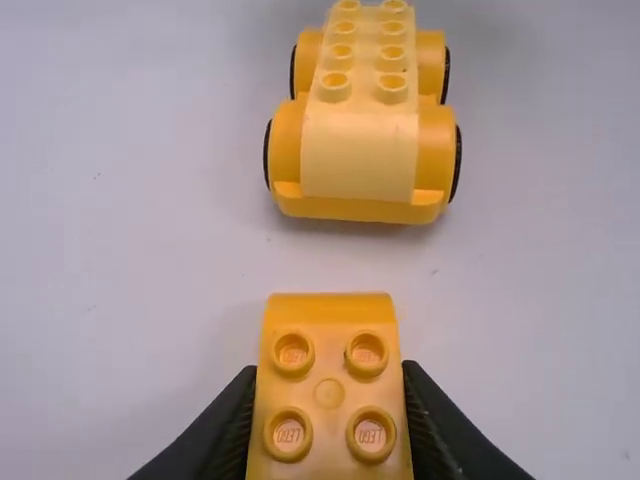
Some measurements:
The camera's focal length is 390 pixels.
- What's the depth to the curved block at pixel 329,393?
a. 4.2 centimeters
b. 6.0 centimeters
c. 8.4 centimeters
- c.
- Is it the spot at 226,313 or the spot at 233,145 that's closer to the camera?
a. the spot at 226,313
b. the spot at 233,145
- a.
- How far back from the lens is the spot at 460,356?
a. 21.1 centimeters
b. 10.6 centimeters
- b.
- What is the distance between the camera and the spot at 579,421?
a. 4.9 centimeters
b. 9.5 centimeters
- b.
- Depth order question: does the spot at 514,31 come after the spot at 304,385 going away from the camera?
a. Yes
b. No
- a.
